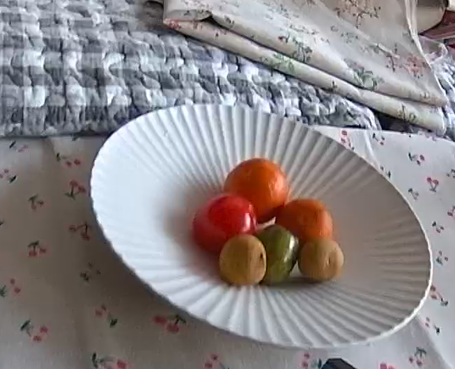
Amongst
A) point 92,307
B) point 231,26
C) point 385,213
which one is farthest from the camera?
point 231,26

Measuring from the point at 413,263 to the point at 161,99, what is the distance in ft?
0.719

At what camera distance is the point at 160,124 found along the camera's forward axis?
355mm

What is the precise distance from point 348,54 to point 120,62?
26.0cm

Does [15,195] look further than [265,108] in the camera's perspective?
No

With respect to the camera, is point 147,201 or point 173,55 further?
point 173,55

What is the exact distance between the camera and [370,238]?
33.7 cm

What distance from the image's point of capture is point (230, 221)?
0.299m

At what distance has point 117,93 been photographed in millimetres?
385

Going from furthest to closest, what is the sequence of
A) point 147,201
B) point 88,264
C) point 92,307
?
1. point 147,201
2. point 88,264
3. point 92,307

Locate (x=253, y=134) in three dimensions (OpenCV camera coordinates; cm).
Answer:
(1.9, -3.8, 38.6)

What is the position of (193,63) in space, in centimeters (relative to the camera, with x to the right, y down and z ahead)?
(-2.7, -10.1, 42.6)

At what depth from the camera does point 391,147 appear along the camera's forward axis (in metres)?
0.456

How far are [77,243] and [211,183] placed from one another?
0.341ft

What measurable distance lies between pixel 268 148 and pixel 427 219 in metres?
0.147

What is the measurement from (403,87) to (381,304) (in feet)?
0.972

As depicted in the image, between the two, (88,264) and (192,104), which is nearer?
(88,264)

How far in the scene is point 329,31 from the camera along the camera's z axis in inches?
22.45

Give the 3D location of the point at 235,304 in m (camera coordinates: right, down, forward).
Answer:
(0.005, 0.061, 0.263)

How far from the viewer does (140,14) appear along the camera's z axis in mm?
461

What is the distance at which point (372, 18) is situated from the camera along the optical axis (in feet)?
1.933

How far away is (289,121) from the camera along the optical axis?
0.398 metres

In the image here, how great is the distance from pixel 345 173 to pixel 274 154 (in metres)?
0.054
